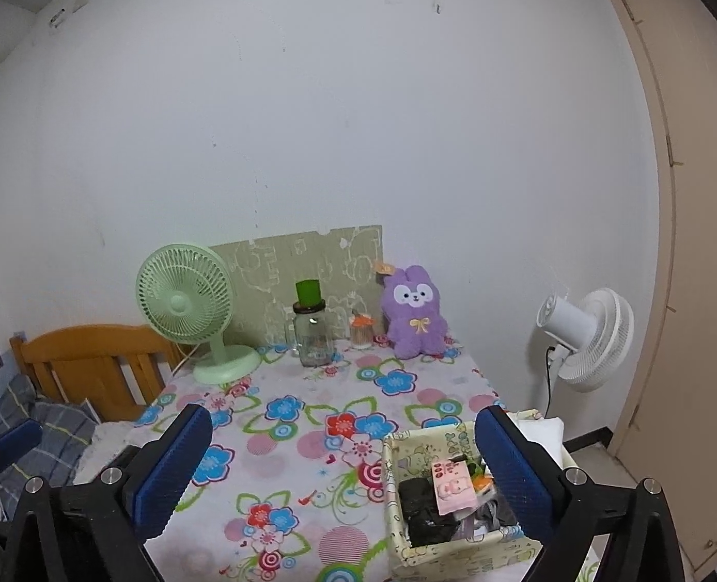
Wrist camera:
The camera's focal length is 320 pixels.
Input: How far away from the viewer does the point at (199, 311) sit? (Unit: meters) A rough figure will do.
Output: 0.56 m
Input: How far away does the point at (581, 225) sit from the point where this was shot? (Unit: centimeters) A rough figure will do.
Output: 78 cm
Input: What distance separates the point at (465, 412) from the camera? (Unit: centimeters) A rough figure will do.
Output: 48 cm
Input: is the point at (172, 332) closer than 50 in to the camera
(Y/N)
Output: Y
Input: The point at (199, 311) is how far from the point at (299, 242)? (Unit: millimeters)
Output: 301 mm
